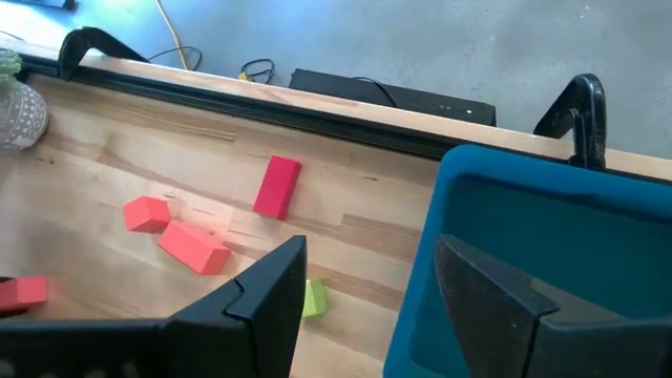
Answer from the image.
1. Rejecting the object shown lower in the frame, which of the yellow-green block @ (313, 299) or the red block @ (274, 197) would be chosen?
The red block.
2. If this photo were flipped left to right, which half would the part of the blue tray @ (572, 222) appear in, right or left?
Left.
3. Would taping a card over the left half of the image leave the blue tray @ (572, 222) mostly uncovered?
Yes.
